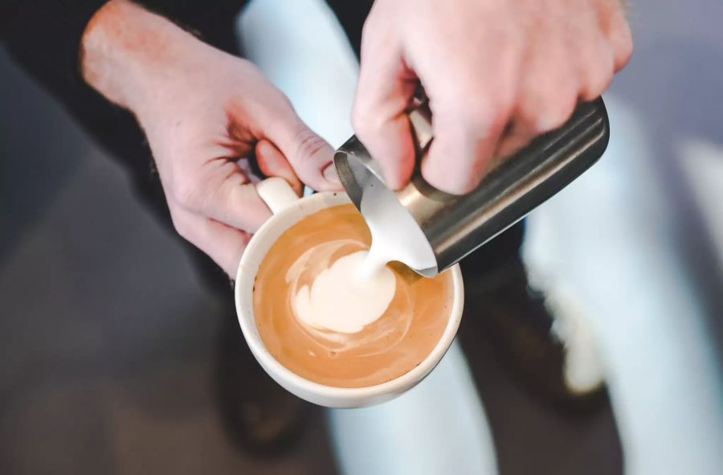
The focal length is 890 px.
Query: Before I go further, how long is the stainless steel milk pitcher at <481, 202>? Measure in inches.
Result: Roughly 3.8 inches.
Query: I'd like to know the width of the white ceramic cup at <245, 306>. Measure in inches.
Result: Roughly 4.0 inches.
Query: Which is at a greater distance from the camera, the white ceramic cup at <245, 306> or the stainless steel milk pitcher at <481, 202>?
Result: The white ceramic cup.
